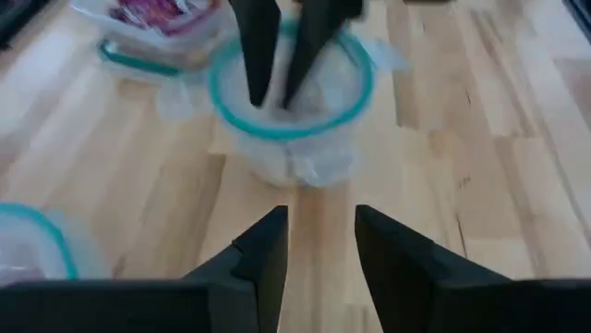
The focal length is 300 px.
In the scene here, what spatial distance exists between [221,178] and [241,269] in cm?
22.7

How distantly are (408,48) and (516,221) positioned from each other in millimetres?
239

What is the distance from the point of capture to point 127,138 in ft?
1.03

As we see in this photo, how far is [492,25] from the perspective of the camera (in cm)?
38.6

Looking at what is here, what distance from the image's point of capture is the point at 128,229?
25.5 centimetres

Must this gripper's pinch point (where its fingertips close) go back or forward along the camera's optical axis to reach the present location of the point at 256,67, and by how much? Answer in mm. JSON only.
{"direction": "forward", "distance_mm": 57}

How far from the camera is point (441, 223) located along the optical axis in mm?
241

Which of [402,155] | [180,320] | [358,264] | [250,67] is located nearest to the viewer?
[180,320]

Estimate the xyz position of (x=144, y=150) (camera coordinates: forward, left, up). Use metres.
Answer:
(0.304, 0.157, 0.021)

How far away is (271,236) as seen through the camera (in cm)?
7.8

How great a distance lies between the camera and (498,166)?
267 mm

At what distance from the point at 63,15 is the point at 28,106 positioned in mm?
208

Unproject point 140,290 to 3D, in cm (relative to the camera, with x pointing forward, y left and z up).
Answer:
(3.4, 1.8, -1.4)

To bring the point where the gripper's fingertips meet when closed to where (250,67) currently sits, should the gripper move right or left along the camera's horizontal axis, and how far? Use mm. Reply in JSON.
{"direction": "left", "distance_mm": 36}

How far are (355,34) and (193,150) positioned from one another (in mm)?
259

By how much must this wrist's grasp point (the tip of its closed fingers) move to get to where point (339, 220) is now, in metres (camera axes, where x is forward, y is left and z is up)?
(0.139, -0.024, -0.022)

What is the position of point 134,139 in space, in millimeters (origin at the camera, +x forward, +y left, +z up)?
(314, 173, 33)

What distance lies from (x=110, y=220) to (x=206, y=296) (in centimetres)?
27.6

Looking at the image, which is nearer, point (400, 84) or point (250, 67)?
point (250, 67)

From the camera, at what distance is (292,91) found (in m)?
0.16

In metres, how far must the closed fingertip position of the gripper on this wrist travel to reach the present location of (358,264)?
0.13

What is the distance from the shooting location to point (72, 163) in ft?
0.98

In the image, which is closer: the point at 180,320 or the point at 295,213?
the point at 180,320

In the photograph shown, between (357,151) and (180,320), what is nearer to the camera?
(180,320)

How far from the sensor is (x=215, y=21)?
0.32 m

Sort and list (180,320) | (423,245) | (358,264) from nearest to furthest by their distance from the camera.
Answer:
(180,320)
(423,245)
(358,264)

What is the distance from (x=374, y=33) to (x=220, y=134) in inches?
9.67
